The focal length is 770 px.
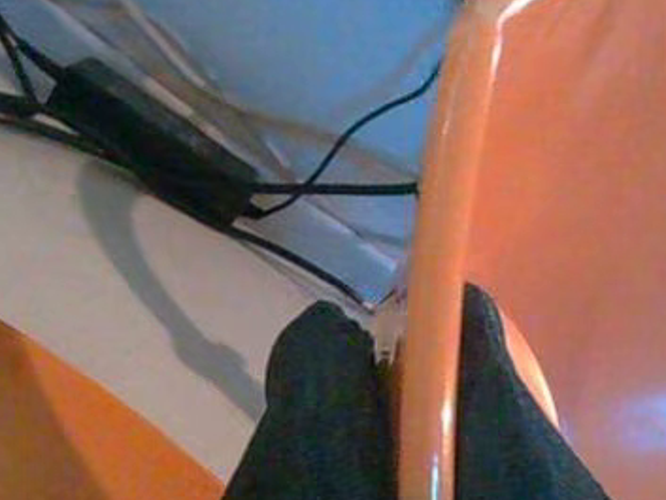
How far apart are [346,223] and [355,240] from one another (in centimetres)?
1.3

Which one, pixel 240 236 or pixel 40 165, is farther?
pixel 240 236

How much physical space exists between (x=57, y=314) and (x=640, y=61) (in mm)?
235

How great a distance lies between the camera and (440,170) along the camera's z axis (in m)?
0.072

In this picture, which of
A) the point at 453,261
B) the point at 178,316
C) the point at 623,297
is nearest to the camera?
the point at 453,261

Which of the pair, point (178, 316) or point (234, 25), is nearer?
point (178, 316)

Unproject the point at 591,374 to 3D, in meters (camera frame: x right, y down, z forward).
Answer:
(0.068, 0.033, 0.199)

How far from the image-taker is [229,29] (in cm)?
48.5

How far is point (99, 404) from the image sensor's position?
218 millimetres

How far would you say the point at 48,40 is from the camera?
488 millimetres

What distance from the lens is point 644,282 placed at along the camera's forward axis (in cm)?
19.4

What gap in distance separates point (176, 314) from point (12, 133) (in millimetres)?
137

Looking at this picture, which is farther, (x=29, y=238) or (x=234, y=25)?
(x=234, y=25)

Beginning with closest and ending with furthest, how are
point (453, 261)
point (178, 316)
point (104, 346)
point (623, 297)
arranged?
point (453, 261)
point (623, 297)
point (104, 346)
point (178, 316)

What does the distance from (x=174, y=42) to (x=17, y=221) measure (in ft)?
0.651

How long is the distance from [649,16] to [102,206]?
31.6 centimetres

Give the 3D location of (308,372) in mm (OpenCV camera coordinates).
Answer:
(-2, 12, 76)

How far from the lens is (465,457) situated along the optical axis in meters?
0.065

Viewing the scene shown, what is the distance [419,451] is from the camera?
0.063 m

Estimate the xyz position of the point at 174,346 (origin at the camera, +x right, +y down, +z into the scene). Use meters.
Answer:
(-0.070, 0.043, 0.336)

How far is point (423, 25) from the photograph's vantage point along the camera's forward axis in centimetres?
47.2

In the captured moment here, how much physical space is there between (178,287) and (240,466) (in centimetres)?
32.1

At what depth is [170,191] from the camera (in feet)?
1.508
